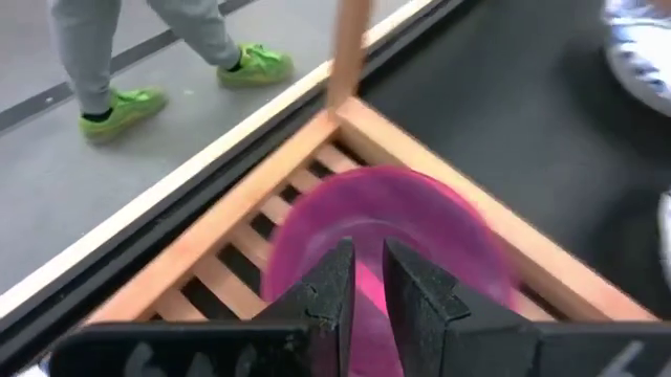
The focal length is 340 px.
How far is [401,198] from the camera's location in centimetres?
18.4

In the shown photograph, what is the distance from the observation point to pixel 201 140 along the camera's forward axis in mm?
1258

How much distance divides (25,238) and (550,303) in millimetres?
1410

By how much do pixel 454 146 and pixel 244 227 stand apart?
16.8 centimetres

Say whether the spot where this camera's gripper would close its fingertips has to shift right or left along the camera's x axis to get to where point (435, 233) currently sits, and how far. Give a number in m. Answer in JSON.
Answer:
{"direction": "right", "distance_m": 0.041}

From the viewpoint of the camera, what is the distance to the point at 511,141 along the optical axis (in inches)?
10.67

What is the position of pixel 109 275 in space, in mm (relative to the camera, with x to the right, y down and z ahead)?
(-127, 47, 187)

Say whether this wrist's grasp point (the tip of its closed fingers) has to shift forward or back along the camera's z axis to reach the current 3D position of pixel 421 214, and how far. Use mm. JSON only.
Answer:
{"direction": "forward", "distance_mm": 73}

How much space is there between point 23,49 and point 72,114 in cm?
40.8

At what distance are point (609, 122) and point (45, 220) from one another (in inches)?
56.61

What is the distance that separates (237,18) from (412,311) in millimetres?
1705

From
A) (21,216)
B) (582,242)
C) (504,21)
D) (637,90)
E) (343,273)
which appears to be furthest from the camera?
(21,216)

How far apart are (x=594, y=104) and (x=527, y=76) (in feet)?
0.206

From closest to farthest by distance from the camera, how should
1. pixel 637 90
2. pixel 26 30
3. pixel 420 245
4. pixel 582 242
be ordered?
pixel 420 245, pixel 582 242, pixel 637 90, pixel 26 30

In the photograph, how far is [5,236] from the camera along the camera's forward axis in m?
1.059

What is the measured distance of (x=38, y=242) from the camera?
1058 millimetres

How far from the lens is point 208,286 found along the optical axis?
198 millimetres

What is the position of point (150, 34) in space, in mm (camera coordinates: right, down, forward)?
(-802, -673, 1433)

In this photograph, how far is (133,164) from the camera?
1195 millimetres

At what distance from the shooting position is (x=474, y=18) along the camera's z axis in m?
0.330

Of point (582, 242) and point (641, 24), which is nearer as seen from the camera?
point (582, 242)

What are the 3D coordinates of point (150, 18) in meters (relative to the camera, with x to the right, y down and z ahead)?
(-0.823, -0.760, 1.471)

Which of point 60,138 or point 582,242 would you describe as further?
point 60,138

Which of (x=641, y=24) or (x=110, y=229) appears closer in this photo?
(x=110, y=229)

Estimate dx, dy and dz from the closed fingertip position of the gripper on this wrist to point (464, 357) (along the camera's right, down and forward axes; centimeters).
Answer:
(0.9, 0.7, -5.7)

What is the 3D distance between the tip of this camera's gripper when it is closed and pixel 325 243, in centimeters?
7.4

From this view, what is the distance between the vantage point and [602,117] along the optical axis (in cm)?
29.3
